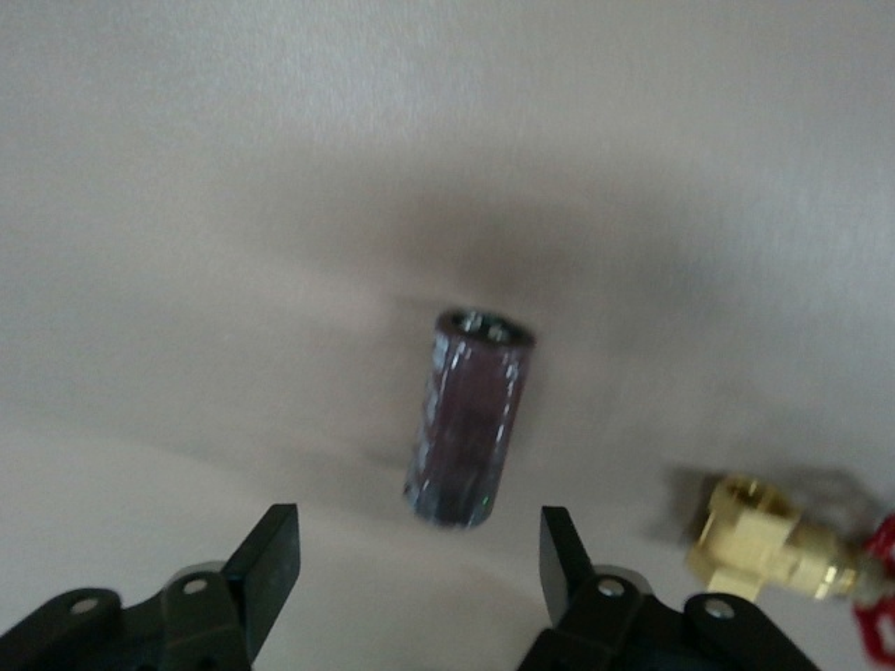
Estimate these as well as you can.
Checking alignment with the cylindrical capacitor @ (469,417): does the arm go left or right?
Right.
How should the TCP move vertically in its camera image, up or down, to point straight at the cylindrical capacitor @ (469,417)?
Up.
